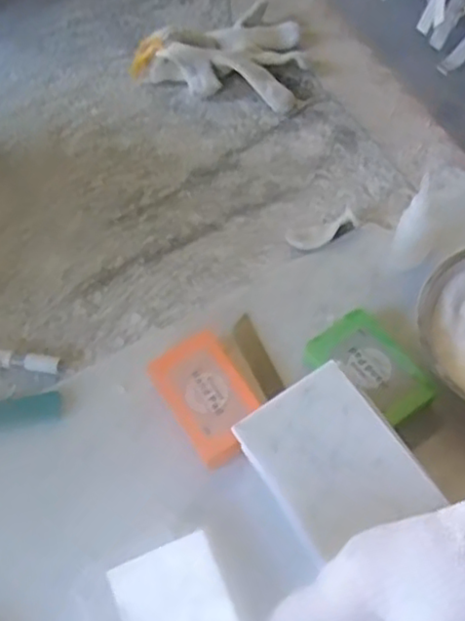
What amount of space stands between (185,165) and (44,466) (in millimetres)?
320

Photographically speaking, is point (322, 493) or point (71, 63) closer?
point (322, 493)

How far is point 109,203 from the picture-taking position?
0.667 metres

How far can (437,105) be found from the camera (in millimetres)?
1711

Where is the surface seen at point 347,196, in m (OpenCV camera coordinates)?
(0.108, -0.106, 0.647)

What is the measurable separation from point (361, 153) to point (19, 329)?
361 mm

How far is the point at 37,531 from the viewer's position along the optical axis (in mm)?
506

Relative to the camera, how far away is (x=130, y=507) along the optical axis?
50.8cm

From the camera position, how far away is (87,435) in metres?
0.533

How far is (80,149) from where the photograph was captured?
2.309 ft

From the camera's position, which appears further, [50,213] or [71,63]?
[71,63]

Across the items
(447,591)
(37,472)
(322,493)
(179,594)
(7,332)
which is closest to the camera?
(447,591)

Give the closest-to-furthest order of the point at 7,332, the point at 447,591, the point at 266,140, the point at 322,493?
the point at 447,591 < the point at 322,493 < the point at 7,332 < the point at 266,140

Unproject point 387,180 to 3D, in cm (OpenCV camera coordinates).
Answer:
(14.7, -12.3, 65.6)

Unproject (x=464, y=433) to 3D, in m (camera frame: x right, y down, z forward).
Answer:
(0.167, 0.088, 0.488)

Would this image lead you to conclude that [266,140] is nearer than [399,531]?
No

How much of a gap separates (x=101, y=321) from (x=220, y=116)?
0.820 ft

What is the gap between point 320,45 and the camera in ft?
2.451

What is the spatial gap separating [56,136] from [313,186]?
268 millimetres

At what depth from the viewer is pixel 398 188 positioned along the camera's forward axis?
64.8 cm

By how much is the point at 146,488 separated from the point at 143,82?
1.409 ft

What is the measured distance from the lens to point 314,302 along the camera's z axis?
23.03 inches

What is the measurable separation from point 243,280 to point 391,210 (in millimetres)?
155
